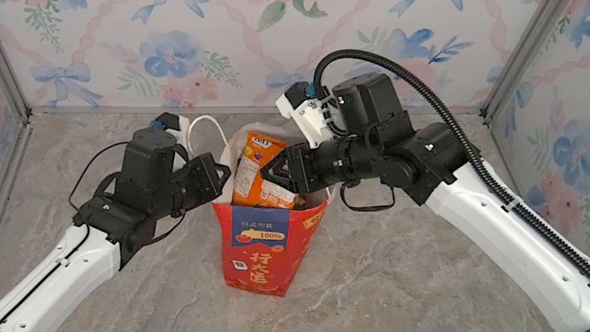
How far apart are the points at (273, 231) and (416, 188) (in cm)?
27.6
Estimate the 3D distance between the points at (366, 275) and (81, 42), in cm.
80.0
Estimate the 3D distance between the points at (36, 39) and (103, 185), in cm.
63.0
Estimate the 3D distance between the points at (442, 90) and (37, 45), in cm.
98.5
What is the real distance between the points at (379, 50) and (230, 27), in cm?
35.5
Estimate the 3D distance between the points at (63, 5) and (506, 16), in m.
0.955
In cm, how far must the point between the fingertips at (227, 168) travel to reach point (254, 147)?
5.6
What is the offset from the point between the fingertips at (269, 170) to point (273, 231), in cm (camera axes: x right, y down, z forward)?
0.9, 9.6, 2.3
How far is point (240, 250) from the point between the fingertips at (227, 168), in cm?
13.6
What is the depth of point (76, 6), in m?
1.045
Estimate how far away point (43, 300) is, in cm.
47.9
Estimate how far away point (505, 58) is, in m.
1.145
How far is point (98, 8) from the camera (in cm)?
105.0
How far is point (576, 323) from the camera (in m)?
0.439
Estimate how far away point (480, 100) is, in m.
1.257
